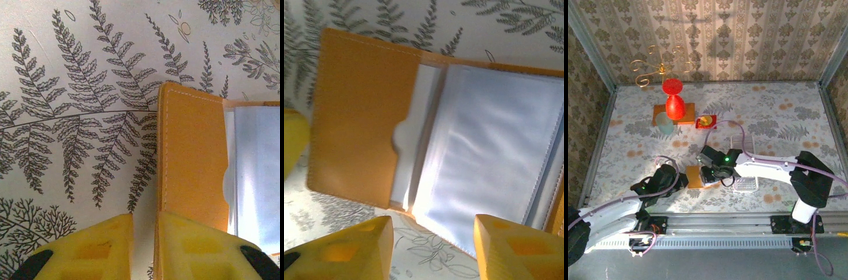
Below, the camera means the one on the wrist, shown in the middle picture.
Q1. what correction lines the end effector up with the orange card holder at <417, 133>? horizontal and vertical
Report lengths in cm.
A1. 0.9 left, 1.7 up

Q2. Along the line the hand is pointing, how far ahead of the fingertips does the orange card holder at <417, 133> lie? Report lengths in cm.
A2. 5.5

